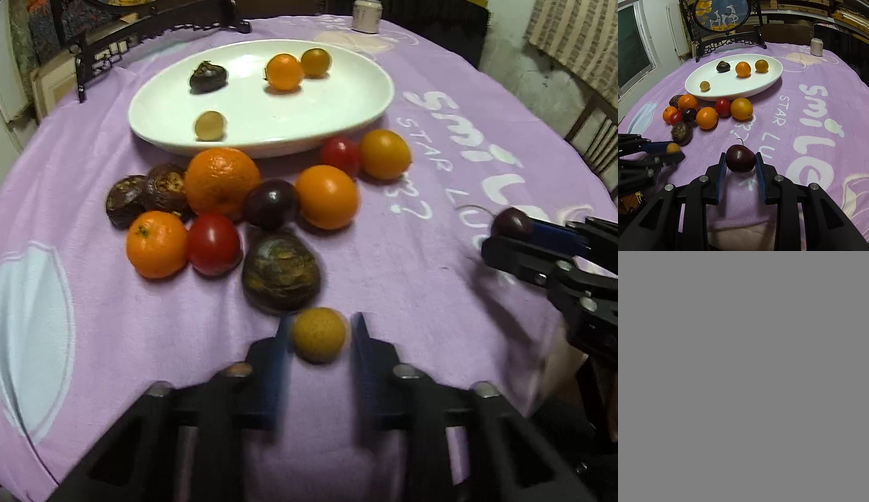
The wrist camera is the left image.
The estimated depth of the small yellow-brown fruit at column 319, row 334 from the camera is 106 millimeters.
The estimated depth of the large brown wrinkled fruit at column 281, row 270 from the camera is 120 millimeters.
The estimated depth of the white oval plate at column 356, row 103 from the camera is 231 millimeters.
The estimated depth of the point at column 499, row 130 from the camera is 250 millimeters.
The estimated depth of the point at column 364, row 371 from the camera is 83 millimeters.
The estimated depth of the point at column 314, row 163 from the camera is 189 millimeters.
